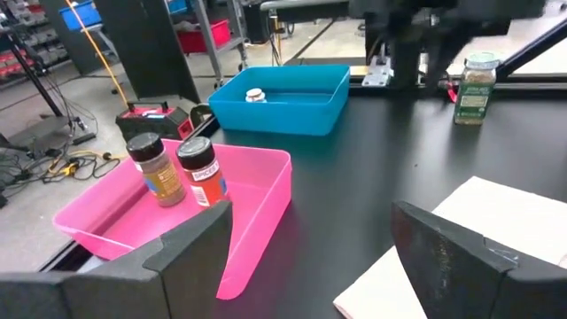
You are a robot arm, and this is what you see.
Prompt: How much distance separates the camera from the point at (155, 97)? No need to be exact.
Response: Approx. 316 cm

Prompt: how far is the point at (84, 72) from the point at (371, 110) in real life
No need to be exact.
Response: Approx. 469 cm

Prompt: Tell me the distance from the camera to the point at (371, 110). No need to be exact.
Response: Approx. 56 cm

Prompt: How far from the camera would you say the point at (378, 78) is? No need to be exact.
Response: Approx. 63 cm

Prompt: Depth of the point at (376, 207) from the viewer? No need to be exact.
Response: Approx. 36 cm

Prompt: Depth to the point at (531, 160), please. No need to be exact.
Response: Approx. 39 cm

